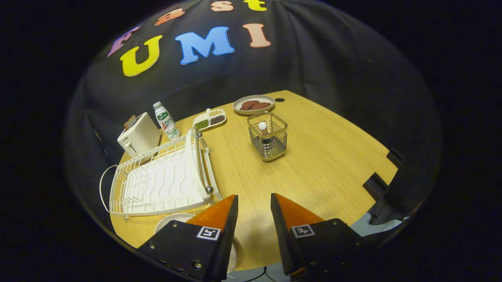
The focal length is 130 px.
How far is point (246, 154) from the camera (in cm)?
34.0
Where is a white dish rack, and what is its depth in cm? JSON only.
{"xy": [164, 185], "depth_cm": 27.4}
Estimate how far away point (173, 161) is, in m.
0.345
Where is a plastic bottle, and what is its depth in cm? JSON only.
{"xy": [166, 122], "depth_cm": 40.3}
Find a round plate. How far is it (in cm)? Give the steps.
Location: (262, 98)
Edge pixels: (233, 108), (274, 101)
Apparent size = sqrt((274 - 233)^2 + (108 - 101)^2) = 42 px
Actual size ≈ 19.8 cm
Distance from the camera = focal length * actual size / apparent size = 130 * 19.8 / 42 = 61.3 cm
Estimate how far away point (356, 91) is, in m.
0.568
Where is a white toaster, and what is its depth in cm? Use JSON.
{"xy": [145, 130], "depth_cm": 36.4}
